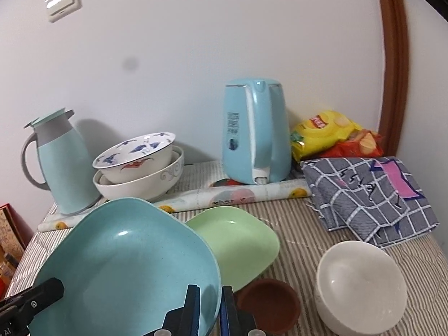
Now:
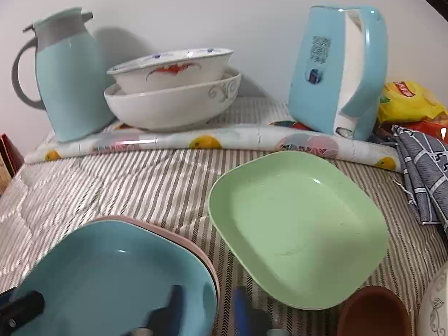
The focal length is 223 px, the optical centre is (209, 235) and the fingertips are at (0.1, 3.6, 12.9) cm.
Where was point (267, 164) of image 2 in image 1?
[199, 219]
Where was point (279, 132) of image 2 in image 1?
[212, 192]
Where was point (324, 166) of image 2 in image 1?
[237, 212]
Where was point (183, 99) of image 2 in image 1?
[144, 184]
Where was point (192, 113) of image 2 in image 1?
[153, 191]
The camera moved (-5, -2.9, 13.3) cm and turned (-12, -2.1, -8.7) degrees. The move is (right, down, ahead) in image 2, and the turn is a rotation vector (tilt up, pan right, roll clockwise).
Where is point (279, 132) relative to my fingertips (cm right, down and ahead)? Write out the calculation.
Match in image 1: (212, 192)
Lens distortion: too large to triangulate
Depth ≈ 23.3 cm
Right of the camera ≈ 8.2 cm
Down from the camera ≈ -12.2 cm
From the fingertips = (right, down, depth) − fingertips = (8.2, -12.2, 23.3) − (0.1, 3.6, 12.9) = (8.1, -15.8, 10.4) cm
Between the fingers? no
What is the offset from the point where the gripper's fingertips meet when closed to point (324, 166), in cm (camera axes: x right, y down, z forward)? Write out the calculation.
Match in image 1: (237, 212)
Lens distortion: too large to triangulate
Depth ≈ 19.6 cm
Right of the camera ≈ 11.6 cm
Down from the camera ≈ -7.0 cm
From the fingertips = (right, down, depth) − fingertips = (11.6, -7.0, 19.6) − (0.1, 3.6, 12.9) = (11.5, -10.6, 6.7) cm
Between the fingers? no
